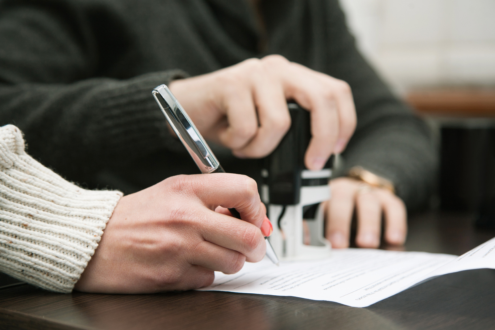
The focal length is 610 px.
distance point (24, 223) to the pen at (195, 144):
11.3 centimetres.
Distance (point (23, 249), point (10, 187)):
3.8 centimetres.
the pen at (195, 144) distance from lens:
37.1 centimetres.
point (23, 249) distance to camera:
36.5 centimetres.
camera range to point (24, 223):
36.7 centimetres.
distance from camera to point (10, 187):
36.7 centimetres.
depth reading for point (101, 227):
37.4 centimetres.
